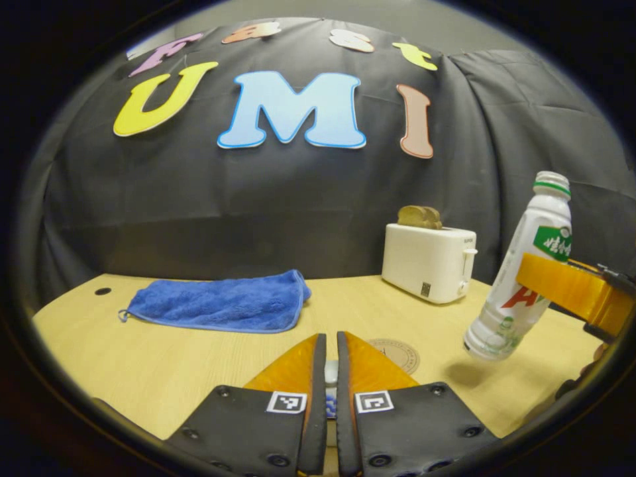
What is the distance between the camera and the spot at pixel column 292, row 99 (centimetres)? No need to be exact. Leave out the unit. Answer: 48
Estimate the real-world distance between the spot at pixel column 452, row 280 and the spot at pixel column 477, row 118. Measure in centimetres. No need to be exact. Leave out the unit. Answer: 75
Is the spot at pixel column 452, row 280 further back in the scene than the spot at pixel column 477, row 118? (Y/N) Answer: N
Depth of the spot at pixel column 464, row 258 from the viewer (centimetres)? No need to be exact. Leave out the unit. Answer: 36
Give me the range from the camera to the spot at pixel column 331, row 248. Measure in centimetres. No need to be exact. Leave out the unit. Answer: 56
How far does the camera sit from the spot at pixel column 307, row 97 (centimetres)? No need to be exact. Leave out the unit. Answer: 49
The spot at pixel column 391, row 180: less than 70 cm from camera? (Y/N) Answer: Y
Tell me the distance between the spot at pixel column 307, row 97 and the spot at pixel column 292, row 99. Measure in centimetres. No need to be exact. Leave out the unit. Answer: 5
